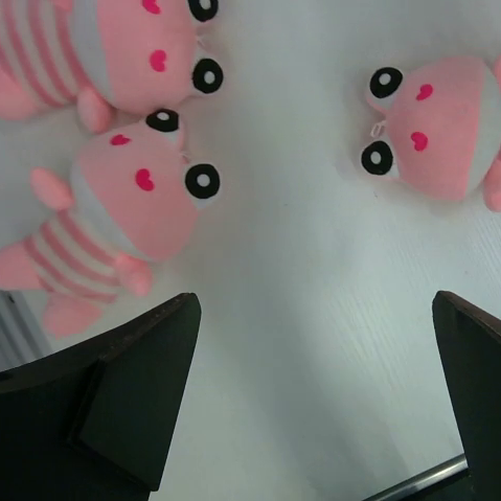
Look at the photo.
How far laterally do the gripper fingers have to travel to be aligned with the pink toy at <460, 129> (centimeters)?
10.9 cm right

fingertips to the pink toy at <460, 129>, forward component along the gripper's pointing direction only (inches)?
7.4 in

